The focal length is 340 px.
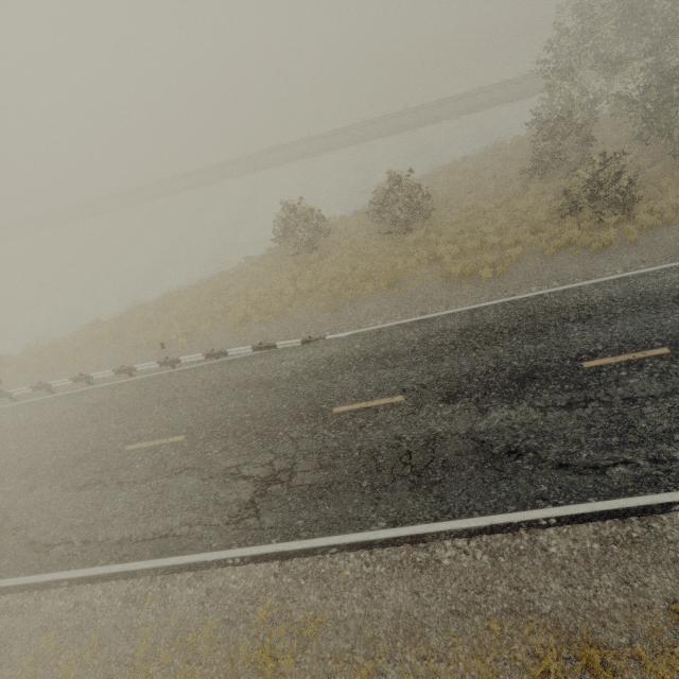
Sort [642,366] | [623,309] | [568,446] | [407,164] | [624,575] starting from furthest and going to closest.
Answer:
1. [407,164]
2. [623,309]
3. [642,366]
4. [568,446]
5. [624,575]

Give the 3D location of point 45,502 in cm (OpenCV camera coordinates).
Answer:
(-946, 523, 1091)

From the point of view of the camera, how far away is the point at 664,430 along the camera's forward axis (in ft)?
26.4

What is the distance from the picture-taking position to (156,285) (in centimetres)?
2214

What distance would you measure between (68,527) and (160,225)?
28.7 metres

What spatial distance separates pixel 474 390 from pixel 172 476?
9513 mm

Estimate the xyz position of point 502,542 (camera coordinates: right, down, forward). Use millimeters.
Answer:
(3558, 4439, 7418)

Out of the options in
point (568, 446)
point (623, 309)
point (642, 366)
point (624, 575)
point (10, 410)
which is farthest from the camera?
point (10, 410)

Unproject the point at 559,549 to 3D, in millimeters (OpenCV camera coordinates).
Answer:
(4610, 4388, 7109)

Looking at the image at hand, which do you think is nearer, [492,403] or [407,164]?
[492,403]

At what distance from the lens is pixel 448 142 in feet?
92.0

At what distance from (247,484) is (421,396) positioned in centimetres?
568

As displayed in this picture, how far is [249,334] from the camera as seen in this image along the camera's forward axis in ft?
49.7

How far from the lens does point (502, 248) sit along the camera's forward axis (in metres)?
15.3

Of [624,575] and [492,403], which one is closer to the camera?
[624,575]

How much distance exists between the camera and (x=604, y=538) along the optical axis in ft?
23.2

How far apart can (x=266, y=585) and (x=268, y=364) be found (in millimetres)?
7113

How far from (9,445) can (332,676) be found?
14691 mm

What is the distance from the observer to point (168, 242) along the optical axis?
27.8 metres

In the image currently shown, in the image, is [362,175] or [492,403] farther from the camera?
[362,175]

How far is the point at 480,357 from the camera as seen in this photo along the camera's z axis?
10844 mm
